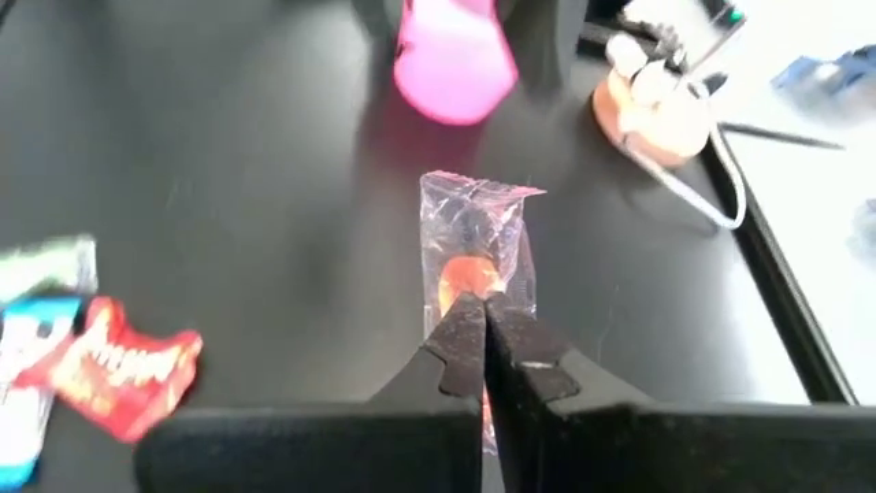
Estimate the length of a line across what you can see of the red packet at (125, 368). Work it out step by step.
Physical size ≈ 6.4 cm
Opposite edges: (67, 338), (180, 398)
Apparent size = √((180 - 67)² + (398 - 338)²) = 128 px
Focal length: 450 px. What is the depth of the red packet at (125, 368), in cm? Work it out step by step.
Distance = focal length × physical size / apparent size = 450 × 6.4 / 128 = 22.5 cm
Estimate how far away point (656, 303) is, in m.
0.413
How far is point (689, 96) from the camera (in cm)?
51.5
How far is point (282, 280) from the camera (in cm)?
30.6
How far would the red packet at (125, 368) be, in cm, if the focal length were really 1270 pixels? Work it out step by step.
Distance = focal length × physical size / apparent size = 1270 × 6.4 / 128 = 63.5 cm
